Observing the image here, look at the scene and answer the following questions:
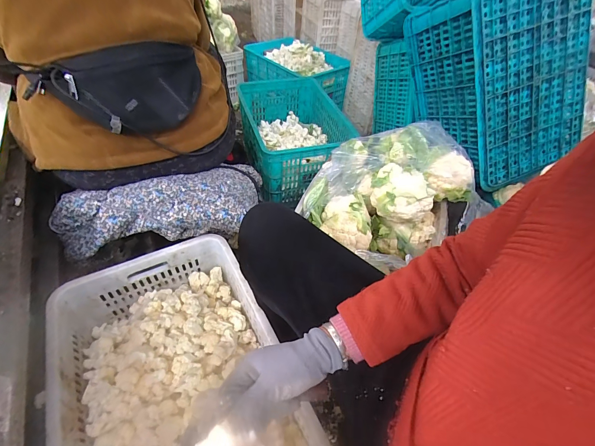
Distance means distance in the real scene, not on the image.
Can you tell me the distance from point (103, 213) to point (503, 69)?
96.2 centimetres

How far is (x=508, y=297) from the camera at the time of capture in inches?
6.71

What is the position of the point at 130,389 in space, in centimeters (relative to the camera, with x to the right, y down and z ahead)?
(-30.5, 30.5, 54.9)

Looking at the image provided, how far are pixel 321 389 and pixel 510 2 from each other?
857 mm

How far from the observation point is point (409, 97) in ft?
3.401

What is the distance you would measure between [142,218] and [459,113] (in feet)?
2.766

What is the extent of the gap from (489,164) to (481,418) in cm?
80.9

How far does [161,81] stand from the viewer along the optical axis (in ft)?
1.834

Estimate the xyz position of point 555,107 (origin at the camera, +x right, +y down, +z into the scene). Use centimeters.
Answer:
(68.6, -30.7, 79.7)

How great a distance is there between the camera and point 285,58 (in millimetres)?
1661

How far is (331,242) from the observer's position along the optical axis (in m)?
0.493

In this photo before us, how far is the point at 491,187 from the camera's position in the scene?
835 millimetres

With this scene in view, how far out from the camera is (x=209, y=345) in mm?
618

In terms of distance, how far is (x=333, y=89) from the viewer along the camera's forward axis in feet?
5.125

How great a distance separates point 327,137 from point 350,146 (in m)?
0.399

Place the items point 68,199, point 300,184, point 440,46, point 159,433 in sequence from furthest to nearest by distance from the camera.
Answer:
1. point 300,184
2. point 440,46
3. point 68,199
4. point 159,433

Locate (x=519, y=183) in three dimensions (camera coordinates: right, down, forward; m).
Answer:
(0.613, -0.108, 0.826)

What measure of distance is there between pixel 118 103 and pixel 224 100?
0.260 m

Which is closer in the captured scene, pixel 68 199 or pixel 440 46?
pixel 68 199

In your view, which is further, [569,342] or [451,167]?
[451,167]

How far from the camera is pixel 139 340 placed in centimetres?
60.1

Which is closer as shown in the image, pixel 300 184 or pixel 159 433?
pixel 159 433

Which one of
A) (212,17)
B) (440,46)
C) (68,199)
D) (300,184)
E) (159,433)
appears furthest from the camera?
(212,17)
